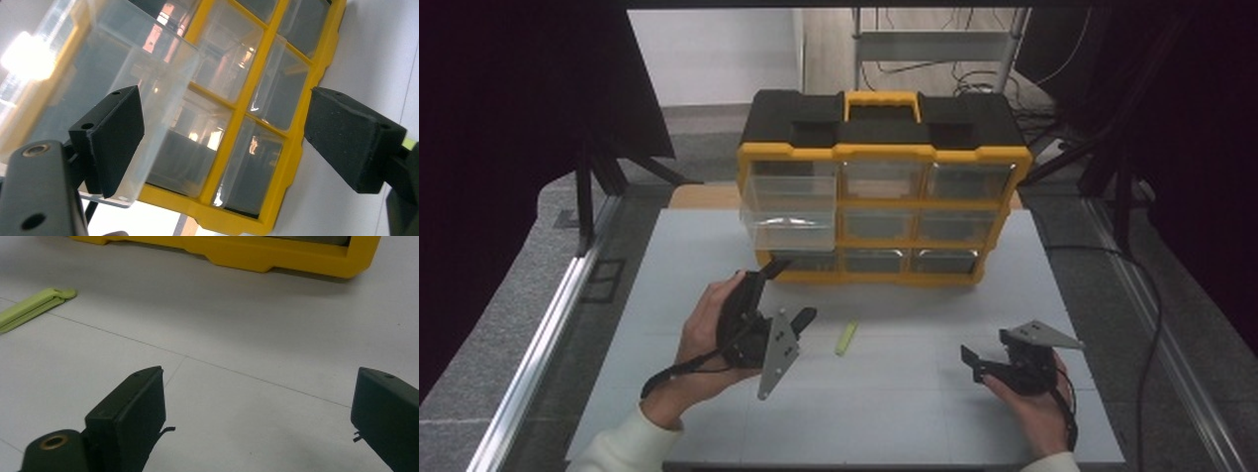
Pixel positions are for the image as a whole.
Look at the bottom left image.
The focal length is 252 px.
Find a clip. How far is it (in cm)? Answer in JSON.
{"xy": [30, 304], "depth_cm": 20.4}
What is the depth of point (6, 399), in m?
0.161
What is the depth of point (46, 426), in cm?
14.7
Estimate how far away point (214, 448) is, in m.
0.129
